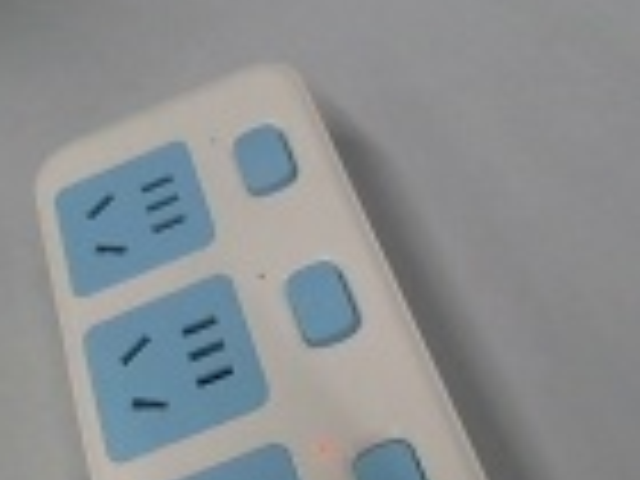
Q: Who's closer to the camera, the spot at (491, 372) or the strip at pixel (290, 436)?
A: The strip at pixel (290, 436)
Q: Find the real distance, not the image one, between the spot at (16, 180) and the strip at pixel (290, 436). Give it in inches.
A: Around 5.5 in
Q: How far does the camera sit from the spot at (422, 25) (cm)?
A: Around 28.1 cm
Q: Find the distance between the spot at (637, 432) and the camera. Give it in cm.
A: Around 20.1 cm
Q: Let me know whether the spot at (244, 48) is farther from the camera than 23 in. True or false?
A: False
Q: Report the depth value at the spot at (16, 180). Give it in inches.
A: Around 11.3 in
